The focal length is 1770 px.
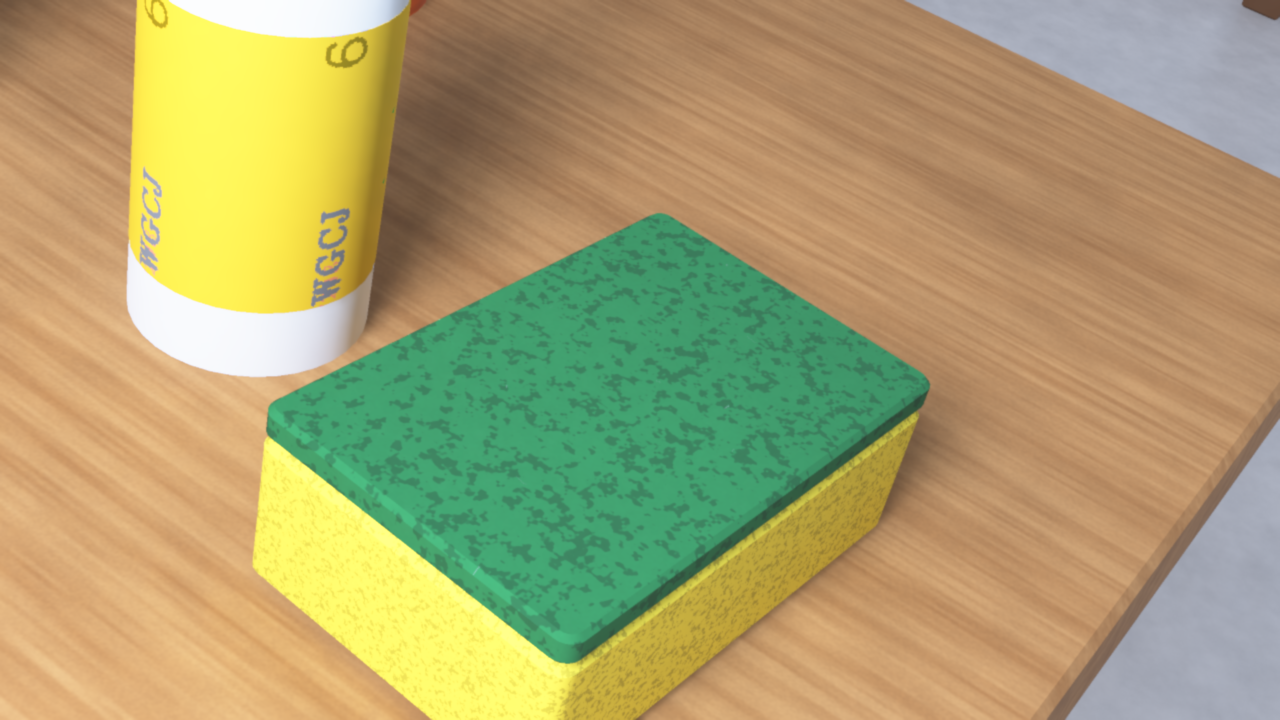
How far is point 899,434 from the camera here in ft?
1.035

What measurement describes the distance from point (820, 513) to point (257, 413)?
106 millimetres

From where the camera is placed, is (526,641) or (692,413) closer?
(526,641)

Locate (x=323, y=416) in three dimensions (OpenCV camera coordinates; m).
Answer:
(-0.049, 0.009, 0.274)

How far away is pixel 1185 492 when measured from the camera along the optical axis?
367 millimetres

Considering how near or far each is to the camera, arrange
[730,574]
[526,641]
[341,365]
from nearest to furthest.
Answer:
[526,641] → [730,574] → [341,365]

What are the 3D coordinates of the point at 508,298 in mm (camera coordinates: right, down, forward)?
(-23, -11, 309)

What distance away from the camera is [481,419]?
282mm

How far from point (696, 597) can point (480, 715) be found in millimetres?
38

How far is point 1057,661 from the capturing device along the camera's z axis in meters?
0.318

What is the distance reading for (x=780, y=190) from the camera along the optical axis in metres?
0.431

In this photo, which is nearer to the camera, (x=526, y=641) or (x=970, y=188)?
(x=526, y=641)

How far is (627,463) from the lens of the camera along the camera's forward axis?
0.920 ft

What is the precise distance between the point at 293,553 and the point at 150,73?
8.9 centimetres

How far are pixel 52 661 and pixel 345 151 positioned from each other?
100 millimetres

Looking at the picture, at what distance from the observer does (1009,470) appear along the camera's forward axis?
360 millimetres

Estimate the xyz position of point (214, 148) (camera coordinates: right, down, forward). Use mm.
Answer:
(-74, -37, 305)

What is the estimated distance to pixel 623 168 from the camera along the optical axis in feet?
1.390

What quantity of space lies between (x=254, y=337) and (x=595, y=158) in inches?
4.79

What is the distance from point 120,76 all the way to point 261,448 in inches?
5.23

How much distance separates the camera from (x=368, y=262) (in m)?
0.339

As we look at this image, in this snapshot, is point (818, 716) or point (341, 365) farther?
point (341, 365)

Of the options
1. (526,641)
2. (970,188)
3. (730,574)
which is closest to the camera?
(526,641)
